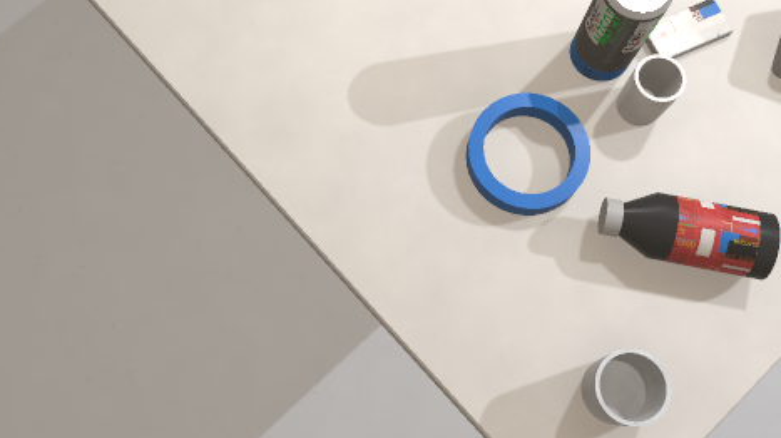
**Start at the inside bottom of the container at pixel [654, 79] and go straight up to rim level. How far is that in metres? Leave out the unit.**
0.06

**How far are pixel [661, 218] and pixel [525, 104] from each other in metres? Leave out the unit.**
0.14

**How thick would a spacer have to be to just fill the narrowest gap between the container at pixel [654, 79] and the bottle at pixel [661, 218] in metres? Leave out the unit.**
0.07

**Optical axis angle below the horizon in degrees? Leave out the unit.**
77

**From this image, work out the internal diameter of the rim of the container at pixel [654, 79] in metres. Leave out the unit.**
0.03

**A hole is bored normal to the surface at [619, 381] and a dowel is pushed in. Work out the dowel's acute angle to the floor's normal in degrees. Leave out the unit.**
0

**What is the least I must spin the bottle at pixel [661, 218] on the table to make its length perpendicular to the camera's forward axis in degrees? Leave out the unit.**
11

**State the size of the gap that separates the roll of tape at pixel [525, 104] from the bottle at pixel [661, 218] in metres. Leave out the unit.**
0.02

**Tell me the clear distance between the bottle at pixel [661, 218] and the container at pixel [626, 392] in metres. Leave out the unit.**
0.08

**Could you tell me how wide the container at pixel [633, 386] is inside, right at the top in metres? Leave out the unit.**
0.05

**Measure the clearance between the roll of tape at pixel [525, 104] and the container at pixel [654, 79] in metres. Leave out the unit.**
0.04

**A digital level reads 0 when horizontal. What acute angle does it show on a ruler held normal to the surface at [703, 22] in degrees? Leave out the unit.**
90

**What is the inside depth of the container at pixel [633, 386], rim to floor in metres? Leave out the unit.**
0.05

